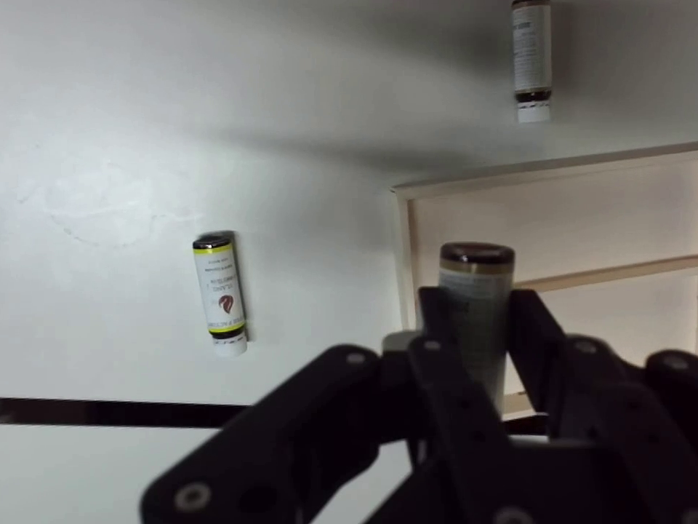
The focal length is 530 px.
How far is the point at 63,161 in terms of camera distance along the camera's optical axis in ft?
1.103

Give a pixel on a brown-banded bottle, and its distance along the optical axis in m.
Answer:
(532,54), 0.344 m

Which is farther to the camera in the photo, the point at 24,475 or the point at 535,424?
the point at 535,424

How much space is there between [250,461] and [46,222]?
311 millimetres

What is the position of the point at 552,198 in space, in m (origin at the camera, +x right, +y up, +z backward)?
(0.151, 0.047, -0.385)

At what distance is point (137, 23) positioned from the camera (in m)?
0.324

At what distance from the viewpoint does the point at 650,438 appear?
0.282 ft

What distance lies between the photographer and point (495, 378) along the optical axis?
162 mm

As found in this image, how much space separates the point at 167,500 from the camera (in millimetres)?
81

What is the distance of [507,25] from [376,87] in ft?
0.323

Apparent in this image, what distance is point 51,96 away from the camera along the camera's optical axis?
0.327 meters

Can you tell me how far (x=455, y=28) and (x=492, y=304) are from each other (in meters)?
0.256

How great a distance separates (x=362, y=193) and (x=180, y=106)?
0.415ft

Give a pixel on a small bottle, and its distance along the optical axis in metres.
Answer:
(475, 335), 0.159 metres

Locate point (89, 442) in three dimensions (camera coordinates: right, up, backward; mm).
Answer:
(-180, -126, -384)

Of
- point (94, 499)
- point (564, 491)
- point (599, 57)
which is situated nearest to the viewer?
point (564, 491)

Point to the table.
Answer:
(97,160)

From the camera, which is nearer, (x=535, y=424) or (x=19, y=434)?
(x=19, y=434)

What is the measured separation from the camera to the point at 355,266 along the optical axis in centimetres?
37.8

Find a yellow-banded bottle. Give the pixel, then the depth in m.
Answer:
[219, 290], 0.349 m

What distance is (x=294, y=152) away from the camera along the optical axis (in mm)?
354
